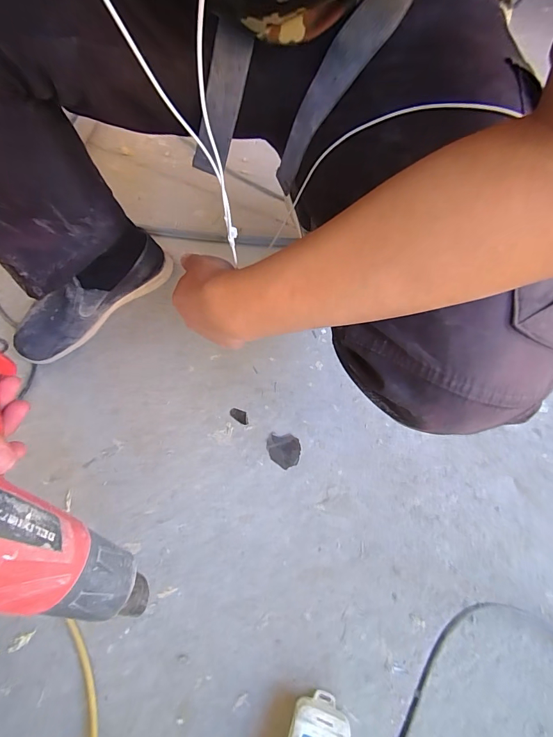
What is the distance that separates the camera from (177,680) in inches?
15.75

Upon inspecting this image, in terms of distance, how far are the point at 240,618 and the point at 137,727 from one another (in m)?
0.141

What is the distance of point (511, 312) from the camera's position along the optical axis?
22.4 cm

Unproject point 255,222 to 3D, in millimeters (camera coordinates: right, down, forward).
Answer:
(-39, -263, 670)

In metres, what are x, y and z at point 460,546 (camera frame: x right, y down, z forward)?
(0.219, 0.211, 0.441)

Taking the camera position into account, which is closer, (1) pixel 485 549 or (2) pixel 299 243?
(2) pixel 299 243

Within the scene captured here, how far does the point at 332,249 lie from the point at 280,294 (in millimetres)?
46

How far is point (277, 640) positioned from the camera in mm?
412

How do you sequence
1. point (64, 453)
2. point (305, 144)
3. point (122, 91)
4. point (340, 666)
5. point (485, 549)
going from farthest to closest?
point (64, 453) > point (485, 549) > point (340, 666) > point (305, 144) > point (122, 91)

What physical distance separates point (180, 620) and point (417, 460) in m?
0.344

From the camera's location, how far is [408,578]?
43.0 cm

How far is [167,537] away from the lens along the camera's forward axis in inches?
18.06

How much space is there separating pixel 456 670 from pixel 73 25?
0.650 meters

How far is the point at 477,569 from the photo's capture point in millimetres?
431

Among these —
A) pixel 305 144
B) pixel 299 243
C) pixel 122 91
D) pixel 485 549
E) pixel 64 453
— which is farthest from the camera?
pixel 64 453

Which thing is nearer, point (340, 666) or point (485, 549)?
point (340, 666)

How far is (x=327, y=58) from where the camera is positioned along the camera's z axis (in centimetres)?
31.0

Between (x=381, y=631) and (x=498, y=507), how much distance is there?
20.4 centimetres

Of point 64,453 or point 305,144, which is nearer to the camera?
point 305,144

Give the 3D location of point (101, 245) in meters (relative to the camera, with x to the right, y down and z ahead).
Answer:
(-0.219, -0.154, 0.463)

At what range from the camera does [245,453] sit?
0.500 m

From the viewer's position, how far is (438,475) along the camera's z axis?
18.77 inches

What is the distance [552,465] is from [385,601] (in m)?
0.277
